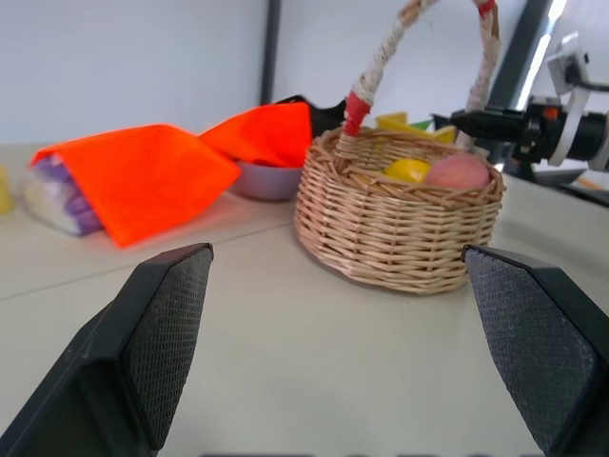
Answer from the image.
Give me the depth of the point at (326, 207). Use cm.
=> 33.4cm
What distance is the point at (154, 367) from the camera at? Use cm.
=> 6.7cm
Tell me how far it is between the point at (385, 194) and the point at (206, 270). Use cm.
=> 22.4cm
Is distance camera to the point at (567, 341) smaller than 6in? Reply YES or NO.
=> YES
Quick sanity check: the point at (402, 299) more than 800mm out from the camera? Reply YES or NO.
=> NO
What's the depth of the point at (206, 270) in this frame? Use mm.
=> 99mm
